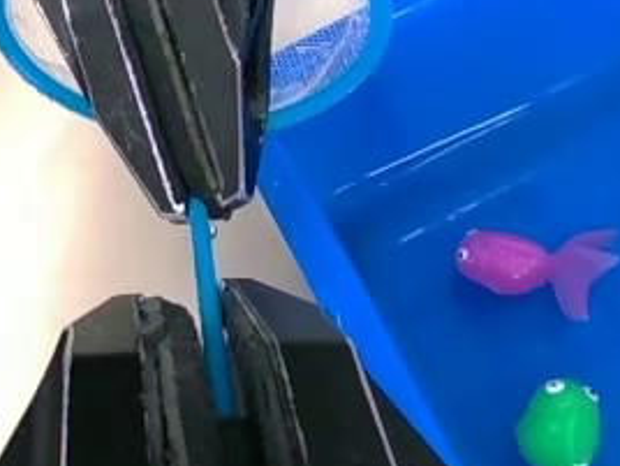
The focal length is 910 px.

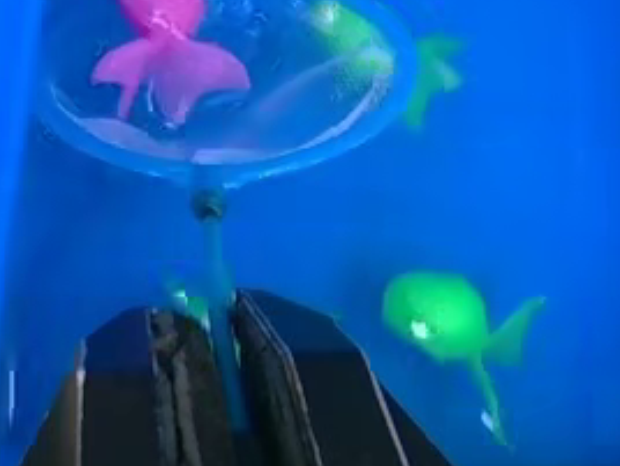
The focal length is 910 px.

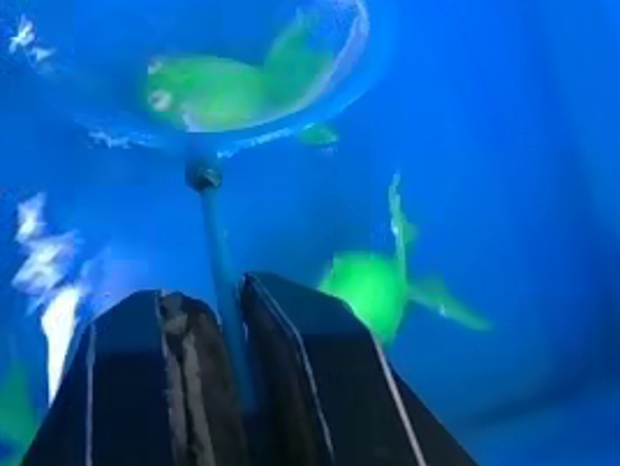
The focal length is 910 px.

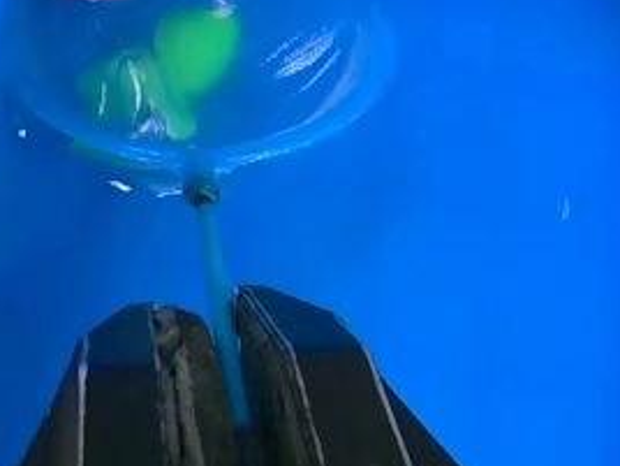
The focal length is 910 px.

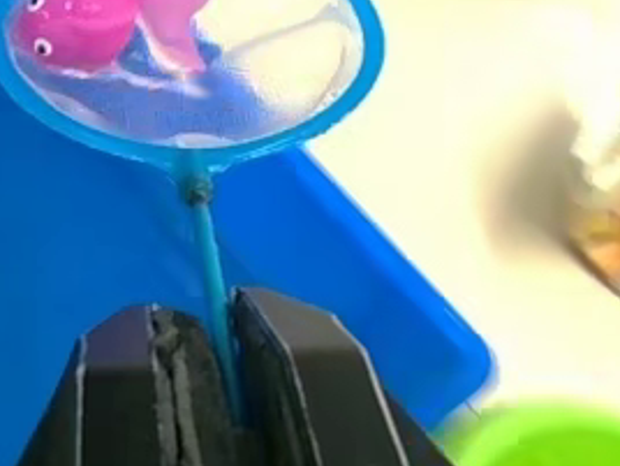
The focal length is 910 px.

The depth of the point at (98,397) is 3 inches.
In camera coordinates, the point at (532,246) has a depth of 17 inches.
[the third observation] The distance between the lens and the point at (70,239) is 6 inches.
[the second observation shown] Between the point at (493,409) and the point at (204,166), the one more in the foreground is the point at (204,166).
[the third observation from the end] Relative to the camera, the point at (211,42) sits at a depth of 7 inches.
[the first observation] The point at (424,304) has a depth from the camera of 10 inches.
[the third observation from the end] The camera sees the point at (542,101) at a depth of 8 inches.
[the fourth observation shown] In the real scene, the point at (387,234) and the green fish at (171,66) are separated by 2 inches, point to point.
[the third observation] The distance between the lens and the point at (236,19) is 7 inches.
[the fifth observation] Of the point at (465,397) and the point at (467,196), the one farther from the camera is the point at (467,196).
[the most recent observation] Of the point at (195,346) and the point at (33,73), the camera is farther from the point at (33,73).
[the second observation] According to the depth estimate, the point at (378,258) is 7 inches from the camera.
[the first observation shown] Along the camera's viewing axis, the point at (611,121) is 11 inches out.
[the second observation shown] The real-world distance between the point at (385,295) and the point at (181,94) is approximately 2 inches.
